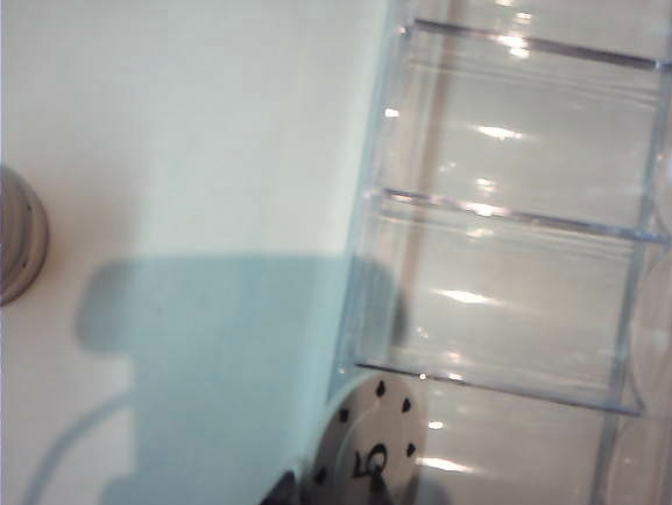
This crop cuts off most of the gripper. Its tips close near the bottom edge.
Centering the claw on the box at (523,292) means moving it 4.5 cm to the right and 1.0 cm up.
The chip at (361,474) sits 11.2 cm from the camera.
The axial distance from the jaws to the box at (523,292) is 5.4 cm.
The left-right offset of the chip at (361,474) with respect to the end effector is 0.5 cm to the right.
